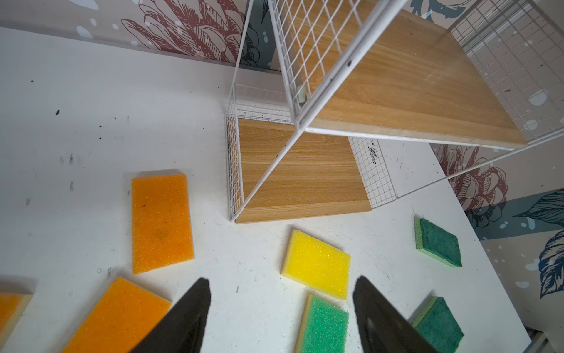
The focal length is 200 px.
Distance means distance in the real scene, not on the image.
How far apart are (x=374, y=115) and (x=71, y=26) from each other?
526 mm

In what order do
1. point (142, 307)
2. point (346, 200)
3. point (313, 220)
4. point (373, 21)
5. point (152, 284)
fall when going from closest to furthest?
1. point (373, 21)
2. point (142, 307)
3. point (152, 284)
4. point (313, 220)
5. point (346, 200)

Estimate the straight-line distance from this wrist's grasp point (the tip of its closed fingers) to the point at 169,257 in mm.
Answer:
221

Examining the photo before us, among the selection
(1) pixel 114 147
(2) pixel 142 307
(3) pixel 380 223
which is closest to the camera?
(2) pixel 142 307

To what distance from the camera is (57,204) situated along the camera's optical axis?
24.7 cm

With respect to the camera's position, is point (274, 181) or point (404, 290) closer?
point (274, 181)

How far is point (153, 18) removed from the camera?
1.227ft

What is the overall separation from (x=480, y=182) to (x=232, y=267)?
29.33 inches

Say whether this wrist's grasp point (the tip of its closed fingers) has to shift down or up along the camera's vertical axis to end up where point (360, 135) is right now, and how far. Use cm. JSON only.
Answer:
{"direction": "up", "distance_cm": 7.6}

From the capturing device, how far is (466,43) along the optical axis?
1.948 ft

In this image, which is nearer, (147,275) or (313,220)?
(147,275)

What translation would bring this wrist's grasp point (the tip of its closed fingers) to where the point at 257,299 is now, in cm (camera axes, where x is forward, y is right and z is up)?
(19.6, -3.3, -12.3)

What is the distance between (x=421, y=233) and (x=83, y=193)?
623 mm

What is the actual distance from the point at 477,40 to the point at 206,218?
0.853m

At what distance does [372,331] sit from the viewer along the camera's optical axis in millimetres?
78

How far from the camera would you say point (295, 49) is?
13.9 centimetres

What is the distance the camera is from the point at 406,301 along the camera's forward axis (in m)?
0.387

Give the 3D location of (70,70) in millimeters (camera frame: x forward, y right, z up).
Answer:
(317, -337, 152)

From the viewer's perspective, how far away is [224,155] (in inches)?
14.16

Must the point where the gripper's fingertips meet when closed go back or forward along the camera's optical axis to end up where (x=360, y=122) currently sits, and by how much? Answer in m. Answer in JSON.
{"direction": "forward", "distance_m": 0.040}

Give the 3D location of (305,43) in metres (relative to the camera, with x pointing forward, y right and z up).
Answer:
(0.136, 0.017, 0.083)

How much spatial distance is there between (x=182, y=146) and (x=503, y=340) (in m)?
0.781

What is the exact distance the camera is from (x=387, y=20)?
0.233 feet

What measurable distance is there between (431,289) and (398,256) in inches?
3.74

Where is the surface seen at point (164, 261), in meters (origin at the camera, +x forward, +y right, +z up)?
(0.252, -0.147, -0.105)

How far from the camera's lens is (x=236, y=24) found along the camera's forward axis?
1.383ft
